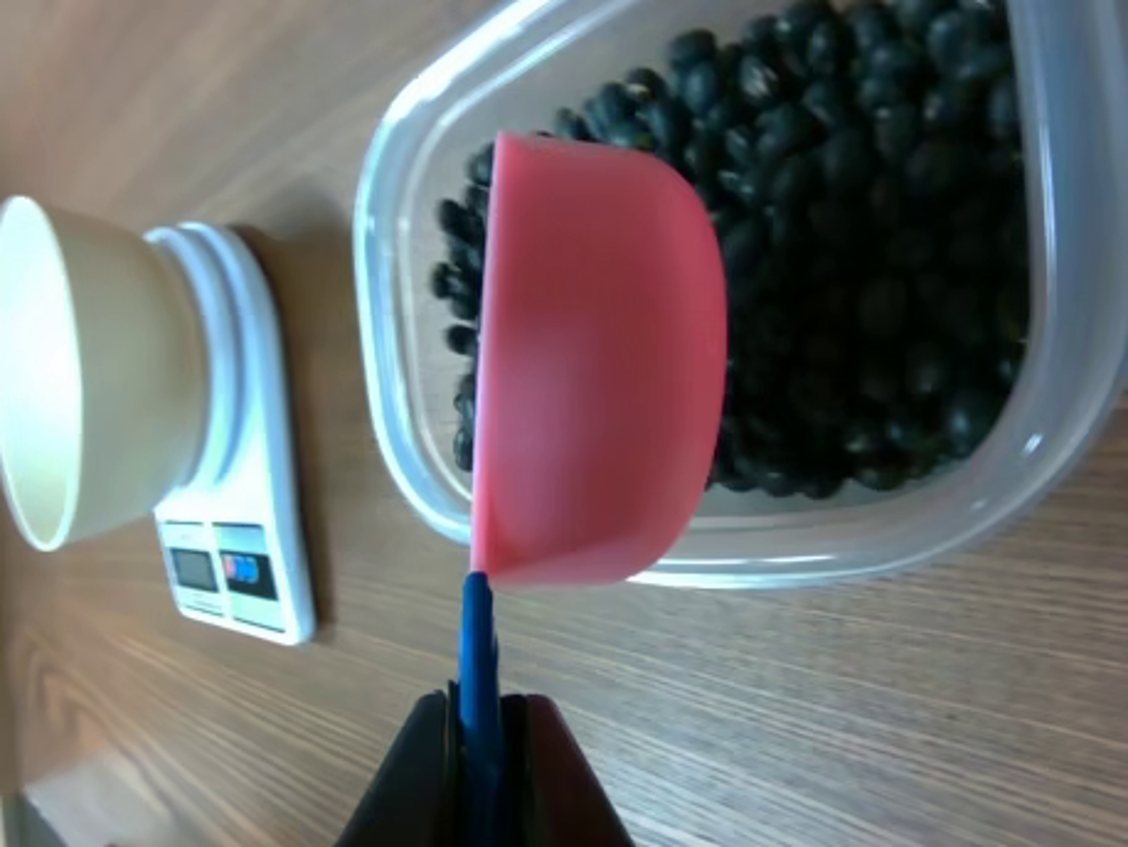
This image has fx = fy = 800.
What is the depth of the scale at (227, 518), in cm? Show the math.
Actual span ≈ 21.2 cm
Opposite edges: (193, 225), (242, 631)
Span in pixels = √((242 − 193)² + (631 − 225)²) = 409 px
Depth = focal length × actual span / span in pixels = 800 × 21.2 / 409 = 41.5 cm
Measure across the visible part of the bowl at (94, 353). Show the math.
Actual span ≈ 14.0 cm
Opposite edges: (96, 220), (96, 533)
Span in pixels = 533 − 220 = 313 px
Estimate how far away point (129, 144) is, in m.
0.54
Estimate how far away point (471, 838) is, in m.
0.07
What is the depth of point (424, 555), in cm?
32.7
